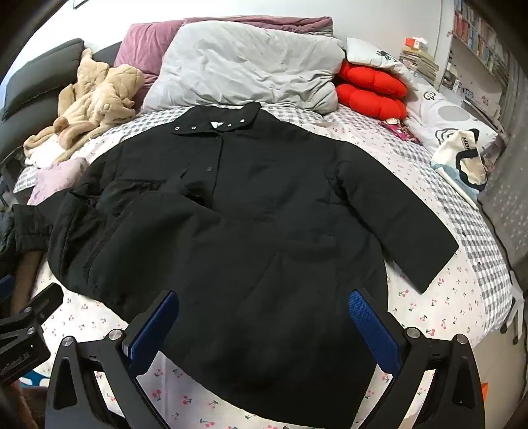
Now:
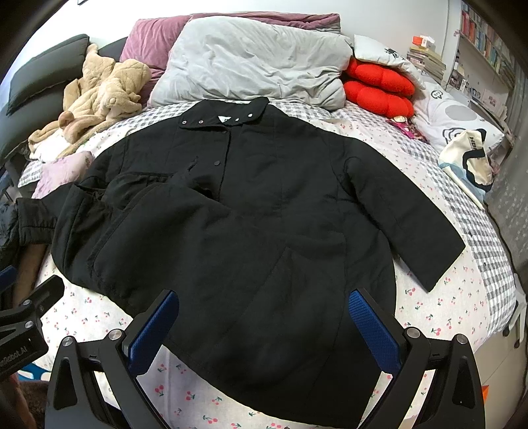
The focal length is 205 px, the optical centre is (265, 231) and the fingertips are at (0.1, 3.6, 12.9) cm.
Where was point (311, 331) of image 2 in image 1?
[301, 335]
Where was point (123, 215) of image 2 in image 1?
[116, 223]
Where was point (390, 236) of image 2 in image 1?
[382, 239]
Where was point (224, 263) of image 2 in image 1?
[214, 270]
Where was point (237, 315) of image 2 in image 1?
[227, 319]
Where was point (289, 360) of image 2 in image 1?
[279, 364]
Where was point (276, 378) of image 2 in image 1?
[267, 381]
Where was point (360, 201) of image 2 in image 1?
[352, 204]
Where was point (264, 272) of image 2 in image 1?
[253, 278]
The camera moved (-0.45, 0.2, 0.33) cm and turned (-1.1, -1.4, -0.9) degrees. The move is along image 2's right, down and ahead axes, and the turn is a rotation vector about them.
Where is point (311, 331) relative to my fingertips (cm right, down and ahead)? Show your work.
In image 1: (301, 335)
Lens distortion: too large to triangulate
Estimated depth ~ 16.5 cm
Right of the camera ~ 4.2 cm
Down from the camera ~ 9.1 cm
Offset = (right, down, depth) - fingertips = (4.2, 9.1, 16.5) - (0.1, 3.6, 12.9) = (4.1, 5.5, 3.6) cm
Would closing now pinch that exact spot? no
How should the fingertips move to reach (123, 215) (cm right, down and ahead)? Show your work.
In image 1: (116, 223)
Lens distortion: too large to triangulate
Estimated depth ~ 14.5 cm
Right of the camera ~ -12.2 cm
Down from the camera ~ -1.3 cm
Offset = (right, down, depth) - fingertips = (-12.2, -1.3, 14.5) - (0.1, 3.6, 12.9) = (-12.3, -4.9, 1.6) cm
Would closing now pinch that exact spot? no
